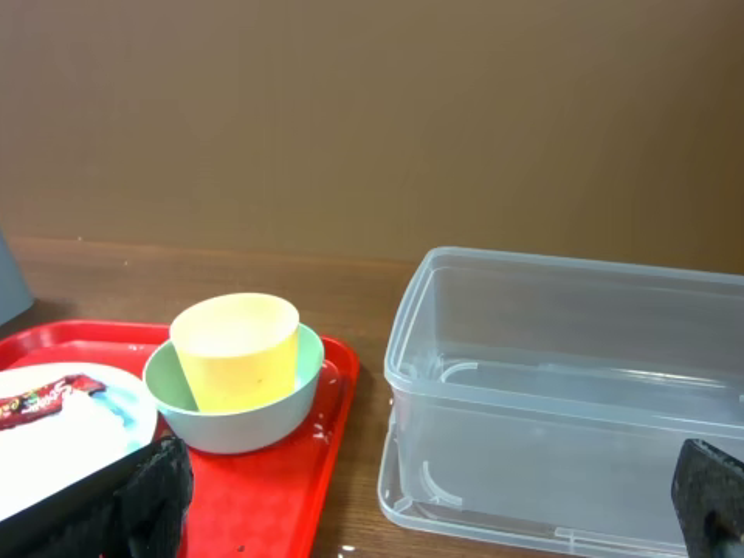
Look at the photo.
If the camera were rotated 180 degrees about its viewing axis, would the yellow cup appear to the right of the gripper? yes
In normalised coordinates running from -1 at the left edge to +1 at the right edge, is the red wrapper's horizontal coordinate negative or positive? negative
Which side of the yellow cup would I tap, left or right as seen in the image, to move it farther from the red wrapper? left
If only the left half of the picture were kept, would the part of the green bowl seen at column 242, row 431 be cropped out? no
